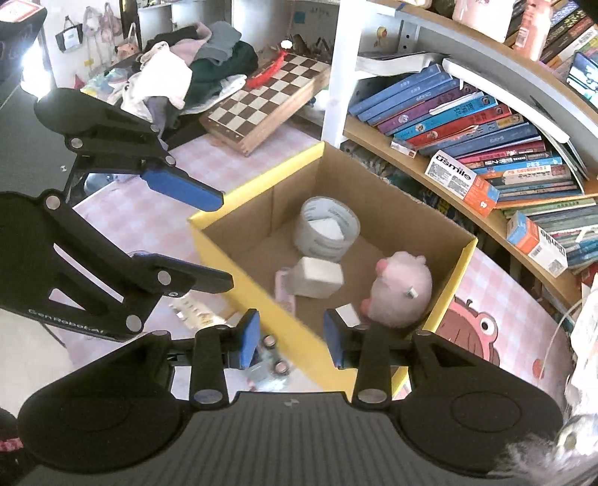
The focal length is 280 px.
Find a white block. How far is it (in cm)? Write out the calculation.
Pixel: (314, 277)
Opposite edges: (289, 274), (343, 282)
Span in pixels = √((343 - 289)² + (282 - 274)²) = 55 px
Real span ≈ 6.4 cm
Depth = focal length · real span / span in pixels = 280 · 6.4 / 55 = 32.6 cm
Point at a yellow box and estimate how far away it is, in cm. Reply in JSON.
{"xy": [246, 240], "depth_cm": 35.6}
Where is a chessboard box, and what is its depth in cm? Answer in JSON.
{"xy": [275, 102], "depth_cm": 48.5}
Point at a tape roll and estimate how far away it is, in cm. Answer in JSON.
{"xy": [312, 243], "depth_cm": 34.5}
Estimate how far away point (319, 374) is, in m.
0.24
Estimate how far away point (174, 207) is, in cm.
42.3
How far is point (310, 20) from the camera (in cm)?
65.4
